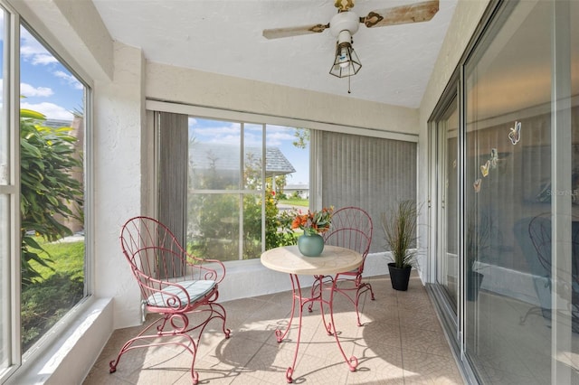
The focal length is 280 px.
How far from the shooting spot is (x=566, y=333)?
89 cm

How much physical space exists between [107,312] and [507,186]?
2923mm

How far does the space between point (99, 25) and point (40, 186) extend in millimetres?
1332

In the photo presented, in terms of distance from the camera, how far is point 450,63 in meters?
2.29

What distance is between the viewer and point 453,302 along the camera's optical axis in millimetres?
2559

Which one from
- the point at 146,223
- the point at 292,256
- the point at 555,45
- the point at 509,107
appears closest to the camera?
the point at 555,45

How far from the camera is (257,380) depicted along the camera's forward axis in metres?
1.84

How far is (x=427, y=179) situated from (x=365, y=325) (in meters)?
2.15

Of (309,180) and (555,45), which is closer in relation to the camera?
(555,45)

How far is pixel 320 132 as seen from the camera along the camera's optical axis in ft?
12.5

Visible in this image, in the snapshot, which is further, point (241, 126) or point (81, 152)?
point (241, 126)

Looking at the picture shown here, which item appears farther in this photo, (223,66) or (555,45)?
(223,66)

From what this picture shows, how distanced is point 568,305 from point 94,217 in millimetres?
2995

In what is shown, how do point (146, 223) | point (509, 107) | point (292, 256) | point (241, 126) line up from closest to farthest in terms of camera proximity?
1. point (509, 107)
2. point (292, 256)
3. point (146, 223)
4. point (241, 126)

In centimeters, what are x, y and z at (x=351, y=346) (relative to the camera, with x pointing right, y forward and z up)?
(49, 224, -122)

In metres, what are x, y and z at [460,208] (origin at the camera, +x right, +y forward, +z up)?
(1.23, 2.02, -0.11)

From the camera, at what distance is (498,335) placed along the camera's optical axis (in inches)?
55.5

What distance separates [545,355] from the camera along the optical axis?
3.30 feet

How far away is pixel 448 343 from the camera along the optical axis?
223 cm

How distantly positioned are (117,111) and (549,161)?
2.94 meters

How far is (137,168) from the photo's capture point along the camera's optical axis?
2.56 metres

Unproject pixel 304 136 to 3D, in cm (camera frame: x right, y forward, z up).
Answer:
(20, 380, 75)

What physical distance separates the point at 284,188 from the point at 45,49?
2.57 meters
